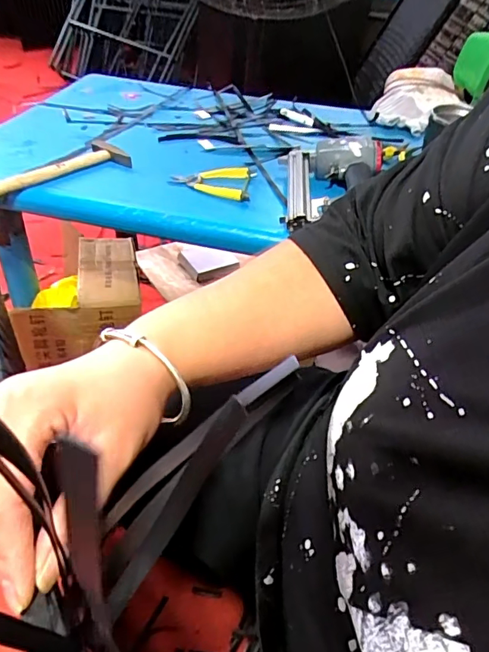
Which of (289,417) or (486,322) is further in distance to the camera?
(289,417)

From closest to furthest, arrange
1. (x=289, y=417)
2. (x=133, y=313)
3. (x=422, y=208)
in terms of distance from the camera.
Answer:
(x=422, y=208) → (x=289, y=417) → (x=133, y=313)

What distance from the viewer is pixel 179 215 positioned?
2.307ft

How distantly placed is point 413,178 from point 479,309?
0.403 feet

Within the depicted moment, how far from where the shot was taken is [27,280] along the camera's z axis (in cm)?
97.7

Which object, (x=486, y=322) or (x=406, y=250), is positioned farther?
(x=406, y=250)

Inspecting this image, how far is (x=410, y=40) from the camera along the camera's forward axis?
2.109m

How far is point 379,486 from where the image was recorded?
0.219 m

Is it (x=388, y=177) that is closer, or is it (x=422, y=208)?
(x=422, y=208)

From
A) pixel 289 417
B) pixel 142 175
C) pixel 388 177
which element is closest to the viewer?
pixel 388 177

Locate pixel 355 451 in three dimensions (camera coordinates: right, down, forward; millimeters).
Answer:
(55, 63, 237)

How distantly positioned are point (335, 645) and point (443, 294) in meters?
0.198

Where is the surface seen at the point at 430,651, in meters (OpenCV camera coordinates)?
(0.068, 0.119, 0.174)

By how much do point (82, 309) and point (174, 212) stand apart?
1.041ft

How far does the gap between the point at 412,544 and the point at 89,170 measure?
740 mm

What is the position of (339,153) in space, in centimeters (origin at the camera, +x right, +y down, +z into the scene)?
(15.2, -27.7, 76.2)

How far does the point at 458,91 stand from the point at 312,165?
135.5cm

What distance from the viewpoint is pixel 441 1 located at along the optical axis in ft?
7.487

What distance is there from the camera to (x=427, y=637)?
177mm

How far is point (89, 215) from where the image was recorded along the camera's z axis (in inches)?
28.60

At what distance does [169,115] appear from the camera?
1007 millimetres

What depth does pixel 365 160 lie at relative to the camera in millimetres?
757

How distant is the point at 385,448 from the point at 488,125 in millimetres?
179
